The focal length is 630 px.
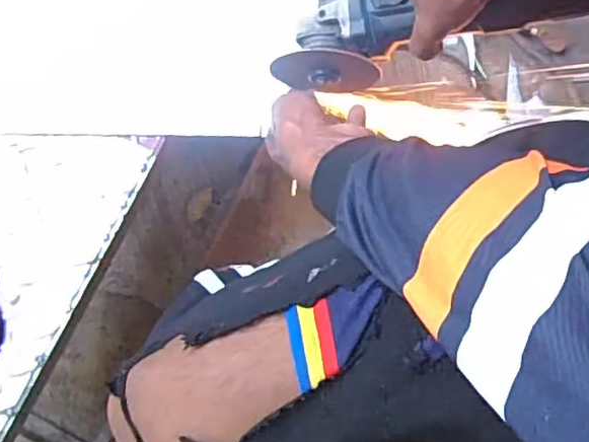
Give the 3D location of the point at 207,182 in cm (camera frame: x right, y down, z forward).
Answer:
(-12.4, -5.5, 91.4)

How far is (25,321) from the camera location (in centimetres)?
61.0

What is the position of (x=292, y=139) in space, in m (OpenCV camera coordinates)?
(-0.001, -0.057, 0.440)

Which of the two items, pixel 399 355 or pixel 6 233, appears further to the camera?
pixel 6 233

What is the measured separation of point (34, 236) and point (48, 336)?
9.8cm

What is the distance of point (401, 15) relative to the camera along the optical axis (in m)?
0.52

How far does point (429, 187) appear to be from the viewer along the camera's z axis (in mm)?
308

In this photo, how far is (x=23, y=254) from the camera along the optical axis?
625mm

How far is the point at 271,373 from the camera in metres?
0.33

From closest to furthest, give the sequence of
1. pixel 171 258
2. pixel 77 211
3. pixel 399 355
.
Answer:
pixel 399 355 < pixel 77 211 < pixel 171 258

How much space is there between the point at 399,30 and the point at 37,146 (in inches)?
14.91

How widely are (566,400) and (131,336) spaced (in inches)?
31.01

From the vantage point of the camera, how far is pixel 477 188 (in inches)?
10.47

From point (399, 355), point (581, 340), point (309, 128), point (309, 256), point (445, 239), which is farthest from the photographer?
point (309, 128)

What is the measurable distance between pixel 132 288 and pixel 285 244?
230 mm

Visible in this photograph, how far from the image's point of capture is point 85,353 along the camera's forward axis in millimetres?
911

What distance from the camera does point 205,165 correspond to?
90.9cm

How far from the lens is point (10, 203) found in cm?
64.1

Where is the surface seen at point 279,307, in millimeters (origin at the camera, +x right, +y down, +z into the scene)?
(-8, 48, 348)

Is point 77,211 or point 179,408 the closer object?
point 179,408

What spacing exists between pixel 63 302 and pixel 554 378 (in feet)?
1.68

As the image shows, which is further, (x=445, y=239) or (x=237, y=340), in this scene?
(x=237, y=340)

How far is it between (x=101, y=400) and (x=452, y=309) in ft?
2.48
